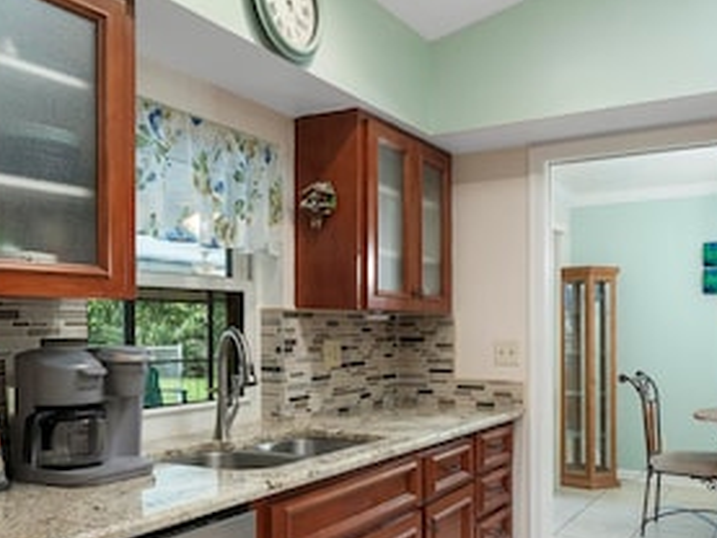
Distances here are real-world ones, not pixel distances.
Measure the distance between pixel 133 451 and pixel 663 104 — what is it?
2169 millimetres

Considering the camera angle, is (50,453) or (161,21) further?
(161,21)

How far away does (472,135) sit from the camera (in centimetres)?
323

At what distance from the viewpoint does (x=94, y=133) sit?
70.8 inches

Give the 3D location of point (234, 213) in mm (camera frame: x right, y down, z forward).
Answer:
(-436, -188, 2671)

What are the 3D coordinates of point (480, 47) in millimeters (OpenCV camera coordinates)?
(499, -890, 3121)

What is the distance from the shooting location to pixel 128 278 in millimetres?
1841

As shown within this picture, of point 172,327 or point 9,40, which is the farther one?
point 172,327

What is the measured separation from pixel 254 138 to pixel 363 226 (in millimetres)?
511

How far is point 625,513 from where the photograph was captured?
474cm

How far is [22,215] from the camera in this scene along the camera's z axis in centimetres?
165

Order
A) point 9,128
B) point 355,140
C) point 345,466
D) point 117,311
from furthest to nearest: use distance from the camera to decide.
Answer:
point 355,140 > point 117,311 > point 345,466 > point 9,128

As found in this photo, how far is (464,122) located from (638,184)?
319 cm

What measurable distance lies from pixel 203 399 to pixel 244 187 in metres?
0.77

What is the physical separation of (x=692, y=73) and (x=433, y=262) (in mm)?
1292

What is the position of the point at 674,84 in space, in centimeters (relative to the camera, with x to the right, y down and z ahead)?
(111, -64, 265)

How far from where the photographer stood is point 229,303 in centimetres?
279

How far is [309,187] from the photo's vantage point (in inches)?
116

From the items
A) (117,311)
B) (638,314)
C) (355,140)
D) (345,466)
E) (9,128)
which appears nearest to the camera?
(9,128)

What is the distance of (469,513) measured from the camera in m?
2.77

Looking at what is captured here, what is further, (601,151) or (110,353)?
(601,151)

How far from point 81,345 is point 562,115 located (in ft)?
6.42

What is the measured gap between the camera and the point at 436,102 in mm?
3224
